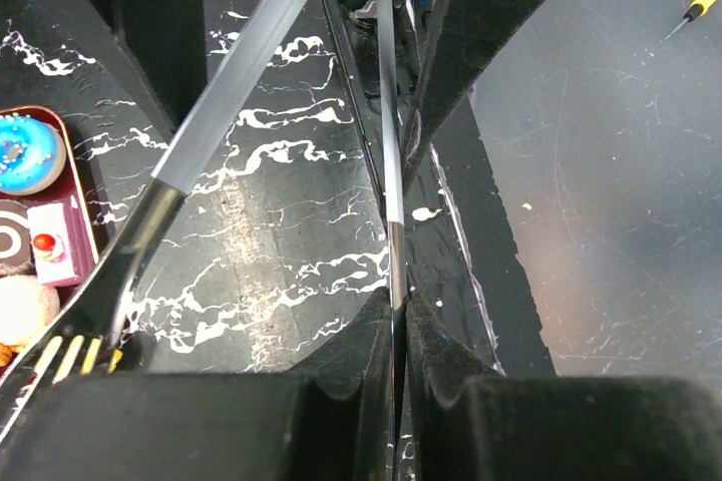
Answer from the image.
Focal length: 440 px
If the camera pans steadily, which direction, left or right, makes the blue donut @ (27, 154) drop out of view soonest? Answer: right
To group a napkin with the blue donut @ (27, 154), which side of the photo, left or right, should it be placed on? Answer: left
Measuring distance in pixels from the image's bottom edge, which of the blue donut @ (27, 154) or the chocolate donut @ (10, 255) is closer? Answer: the chocolate donut
